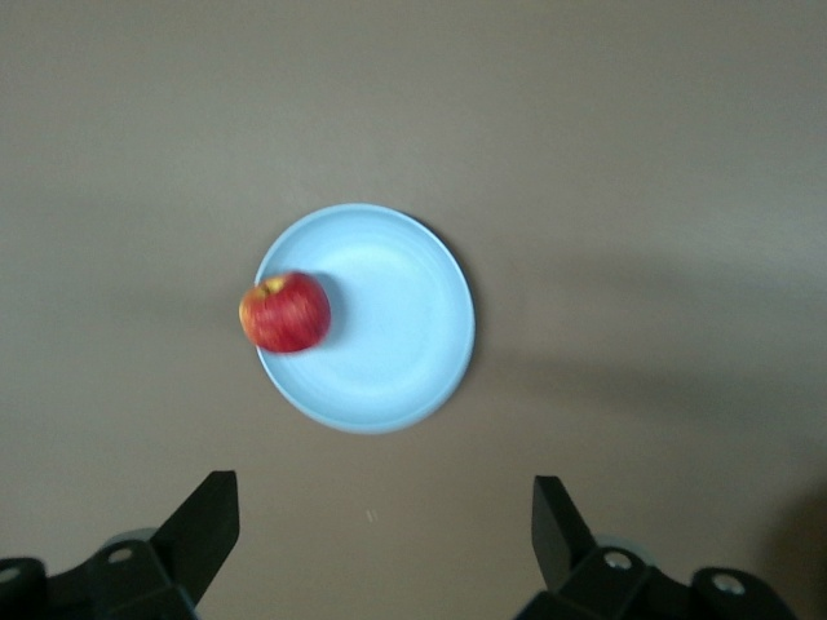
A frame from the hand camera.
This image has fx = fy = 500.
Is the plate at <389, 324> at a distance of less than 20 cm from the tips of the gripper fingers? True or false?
False
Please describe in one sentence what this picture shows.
The picture shows a red apple resting on the left edge of a light blue plate on a plain greyish surface, with two black gripper fingers visible at the bottom.
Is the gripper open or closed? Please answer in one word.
Open
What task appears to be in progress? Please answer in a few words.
Moving an apple on or off a plate.
